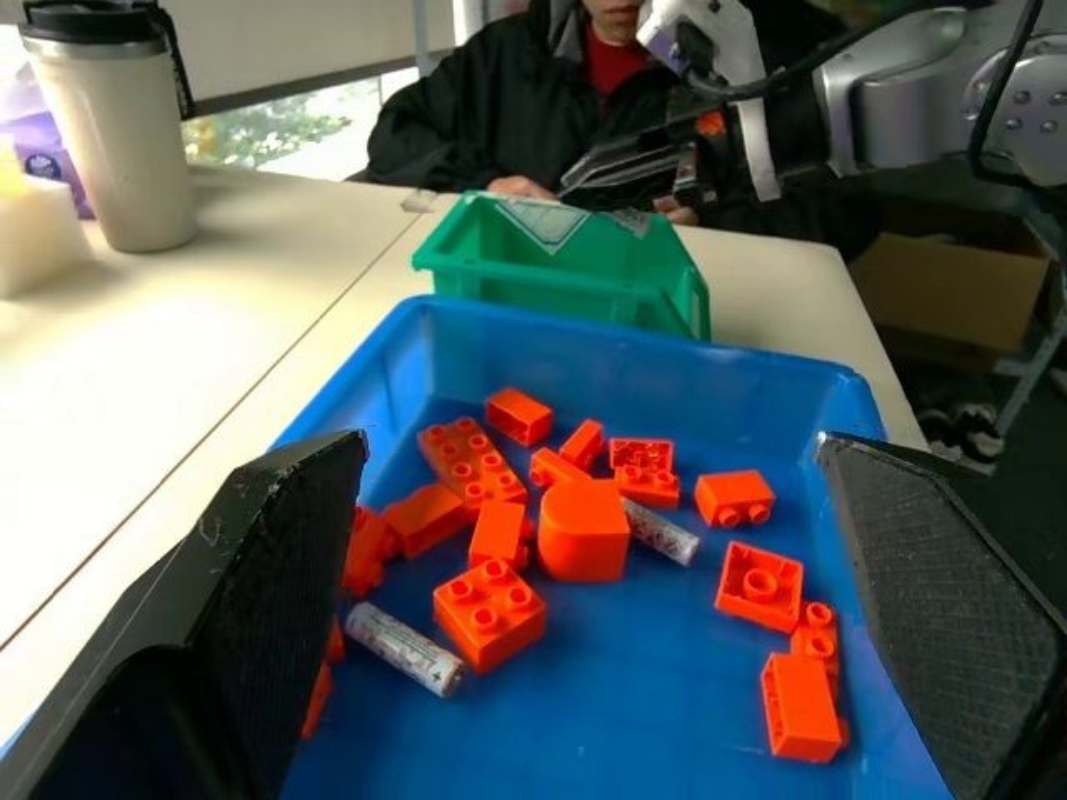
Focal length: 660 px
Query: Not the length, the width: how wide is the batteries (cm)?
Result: 1.3 centimeters wide.
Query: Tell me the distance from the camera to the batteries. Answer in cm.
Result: Roughly 22.2 centimeters.
